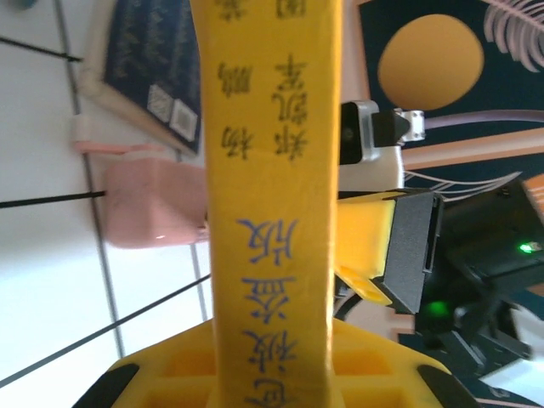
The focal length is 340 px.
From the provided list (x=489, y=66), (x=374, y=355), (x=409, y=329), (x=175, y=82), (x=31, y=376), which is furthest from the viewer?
(x=409, y=329)

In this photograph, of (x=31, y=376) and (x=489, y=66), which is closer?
(x=31, y=376)

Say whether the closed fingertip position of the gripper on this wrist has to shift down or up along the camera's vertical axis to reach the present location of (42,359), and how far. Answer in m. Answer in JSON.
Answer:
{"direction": "down", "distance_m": 0.061}

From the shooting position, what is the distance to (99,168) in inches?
10.01

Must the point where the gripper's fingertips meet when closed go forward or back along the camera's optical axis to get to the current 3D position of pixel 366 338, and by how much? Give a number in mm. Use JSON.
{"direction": "back", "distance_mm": 20}

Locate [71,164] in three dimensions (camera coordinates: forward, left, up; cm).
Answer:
(23.5, 14.0, 2.9)

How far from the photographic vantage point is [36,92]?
218 mm

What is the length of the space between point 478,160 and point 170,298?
602 mm

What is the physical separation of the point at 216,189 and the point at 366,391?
4.4 cm

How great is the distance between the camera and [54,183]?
22.4 cm

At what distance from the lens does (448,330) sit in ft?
0.836

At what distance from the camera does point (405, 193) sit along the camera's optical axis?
0.159 m

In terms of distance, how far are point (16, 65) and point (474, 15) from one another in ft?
2.319

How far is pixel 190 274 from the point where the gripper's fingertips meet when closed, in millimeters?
254

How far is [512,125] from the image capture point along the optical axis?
59.7 cm

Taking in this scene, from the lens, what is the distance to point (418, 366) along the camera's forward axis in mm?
63

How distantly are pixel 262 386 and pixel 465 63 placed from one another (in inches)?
28.82

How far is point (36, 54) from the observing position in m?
0.220

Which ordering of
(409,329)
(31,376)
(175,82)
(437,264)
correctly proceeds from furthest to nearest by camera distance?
1. (409,329)
2. (175,82)
3. (437,264)
4. (31,376)

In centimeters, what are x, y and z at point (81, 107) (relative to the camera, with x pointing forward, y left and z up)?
(24.6, 14.0, 7.3)

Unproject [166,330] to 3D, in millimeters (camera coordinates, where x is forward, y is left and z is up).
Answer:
(297, 93, -110)

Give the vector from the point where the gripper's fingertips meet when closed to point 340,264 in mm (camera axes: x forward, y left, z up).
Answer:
(45, -27, 10)

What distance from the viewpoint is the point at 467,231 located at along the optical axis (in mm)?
228

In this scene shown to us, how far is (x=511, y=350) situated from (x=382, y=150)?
0.188m

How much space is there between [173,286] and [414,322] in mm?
211

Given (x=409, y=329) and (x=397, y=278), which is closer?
(x=397, y=278)

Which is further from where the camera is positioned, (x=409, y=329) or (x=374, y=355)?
(x=409, y=329)
